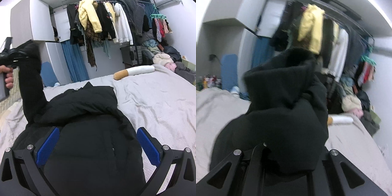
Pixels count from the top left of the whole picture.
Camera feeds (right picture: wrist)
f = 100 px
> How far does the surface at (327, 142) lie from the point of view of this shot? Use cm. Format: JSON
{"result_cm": 58.6}
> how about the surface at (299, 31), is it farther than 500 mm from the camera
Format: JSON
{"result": true}
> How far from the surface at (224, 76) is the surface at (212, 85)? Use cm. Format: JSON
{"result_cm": 34.9}
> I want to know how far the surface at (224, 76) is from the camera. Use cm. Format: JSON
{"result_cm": 79.0}
